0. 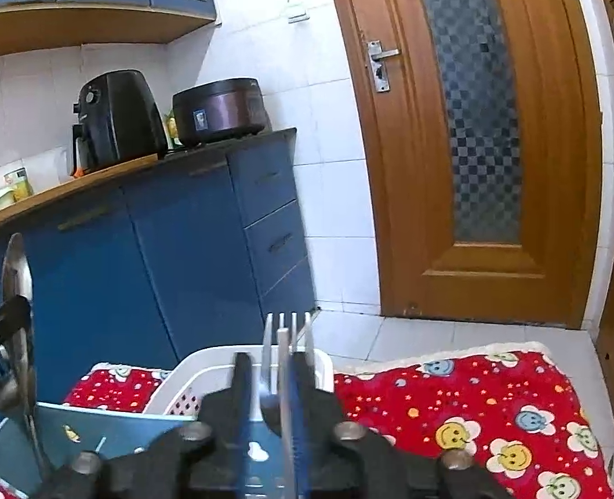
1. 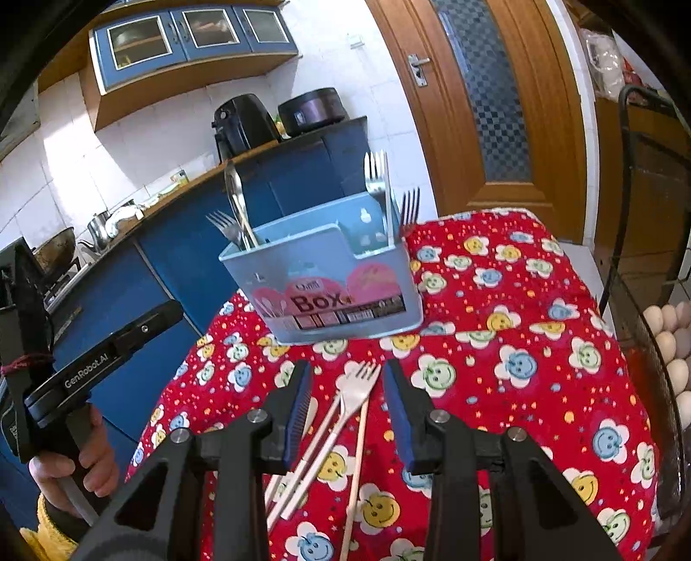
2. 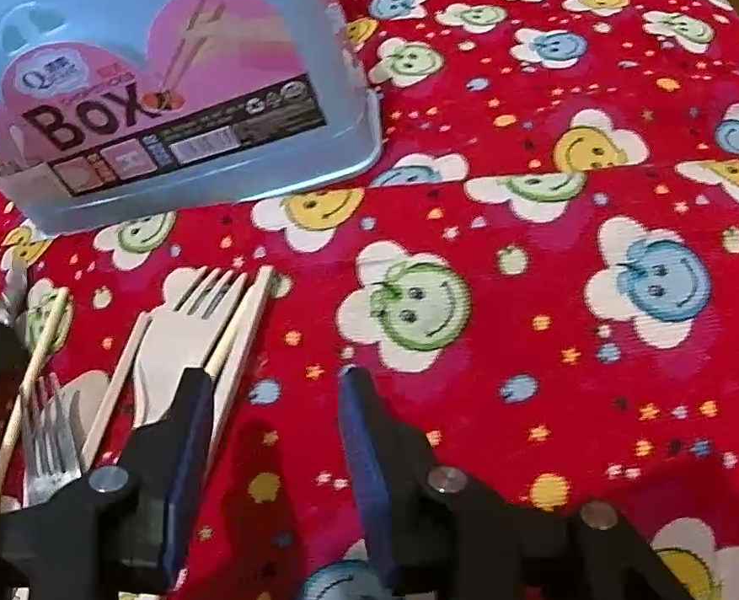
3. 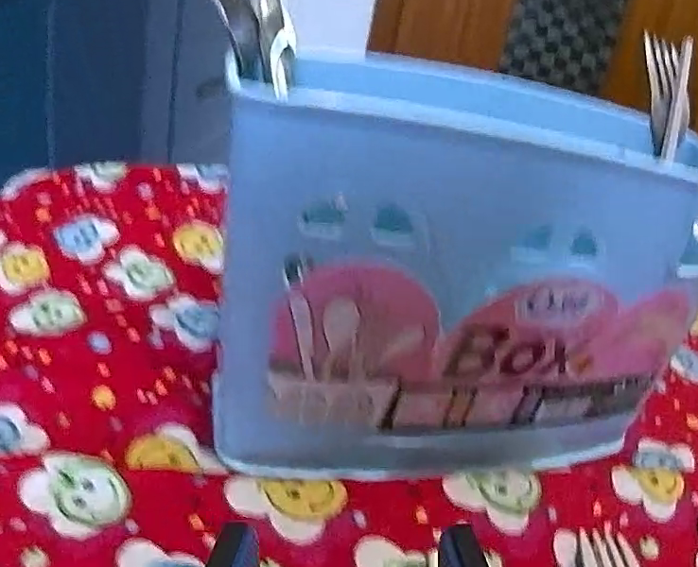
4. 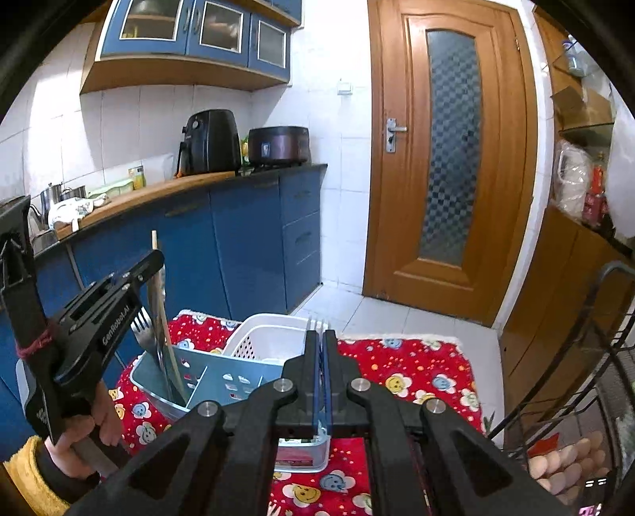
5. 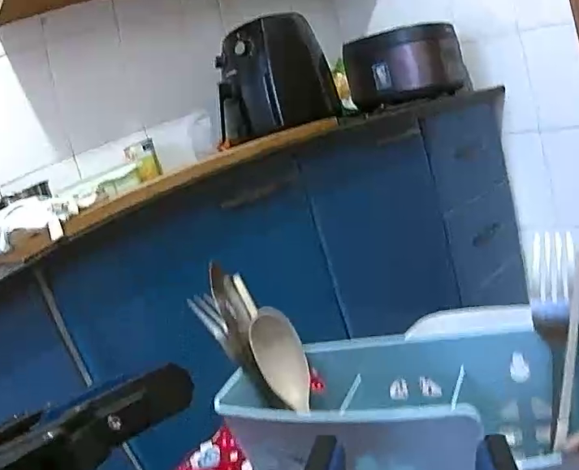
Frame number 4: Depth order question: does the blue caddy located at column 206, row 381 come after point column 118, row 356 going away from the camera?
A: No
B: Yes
A
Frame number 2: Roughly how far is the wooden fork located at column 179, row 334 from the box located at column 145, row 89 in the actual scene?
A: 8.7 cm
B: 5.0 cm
A
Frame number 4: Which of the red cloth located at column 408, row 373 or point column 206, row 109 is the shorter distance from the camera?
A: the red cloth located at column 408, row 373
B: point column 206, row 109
A
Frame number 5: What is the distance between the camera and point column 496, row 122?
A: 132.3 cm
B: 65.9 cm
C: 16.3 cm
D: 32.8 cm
A
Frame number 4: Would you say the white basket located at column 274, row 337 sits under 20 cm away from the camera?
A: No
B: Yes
A
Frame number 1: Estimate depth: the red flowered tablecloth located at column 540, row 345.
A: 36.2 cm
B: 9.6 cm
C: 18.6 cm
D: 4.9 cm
C
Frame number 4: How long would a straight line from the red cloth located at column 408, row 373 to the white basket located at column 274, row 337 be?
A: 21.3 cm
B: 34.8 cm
A
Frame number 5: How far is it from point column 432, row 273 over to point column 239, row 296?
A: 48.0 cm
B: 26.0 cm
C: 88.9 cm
C
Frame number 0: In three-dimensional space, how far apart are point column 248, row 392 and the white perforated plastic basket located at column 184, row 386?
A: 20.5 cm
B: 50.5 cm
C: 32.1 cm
A
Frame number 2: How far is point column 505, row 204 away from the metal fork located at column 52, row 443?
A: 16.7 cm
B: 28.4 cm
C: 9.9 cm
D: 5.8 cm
A
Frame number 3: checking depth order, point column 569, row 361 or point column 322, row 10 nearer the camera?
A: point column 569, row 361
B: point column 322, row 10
A
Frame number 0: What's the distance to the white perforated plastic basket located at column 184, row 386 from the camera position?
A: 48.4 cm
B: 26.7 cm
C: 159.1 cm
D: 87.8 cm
B
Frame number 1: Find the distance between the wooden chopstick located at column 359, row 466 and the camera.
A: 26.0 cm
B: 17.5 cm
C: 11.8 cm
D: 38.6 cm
B
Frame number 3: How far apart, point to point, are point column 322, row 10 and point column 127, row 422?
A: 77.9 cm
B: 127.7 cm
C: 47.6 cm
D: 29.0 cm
B
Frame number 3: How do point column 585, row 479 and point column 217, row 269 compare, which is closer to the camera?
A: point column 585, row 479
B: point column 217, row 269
A
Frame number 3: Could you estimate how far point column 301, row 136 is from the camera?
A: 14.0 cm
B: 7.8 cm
A
